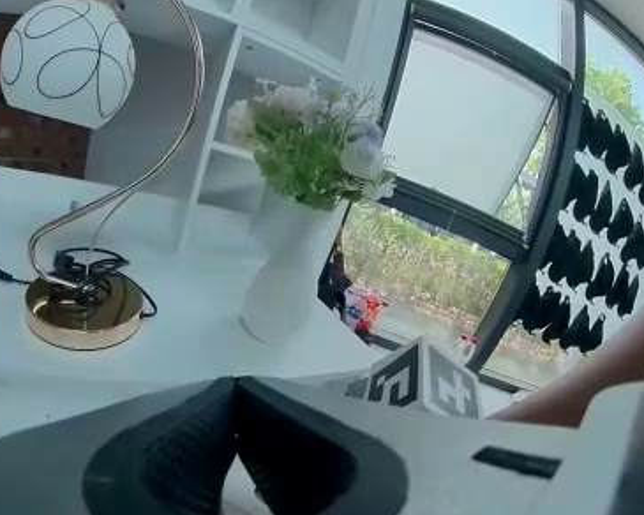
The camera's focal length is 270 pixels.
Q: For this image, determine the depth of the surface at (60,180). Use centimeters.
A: About 45.1 cm.
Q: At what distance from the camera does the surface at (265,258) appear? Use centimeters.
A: About 72.1 cm.
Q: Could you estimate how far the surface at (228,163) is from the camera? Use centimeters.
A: About 82.3 cm.
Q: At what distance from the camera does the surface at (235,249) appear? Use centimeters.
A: About 69.5 cm.
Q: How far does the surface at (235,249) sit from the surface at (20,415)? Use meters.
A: About 0.593 m.
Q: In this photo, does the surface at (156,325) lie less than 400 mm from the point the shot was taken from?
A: Yes.
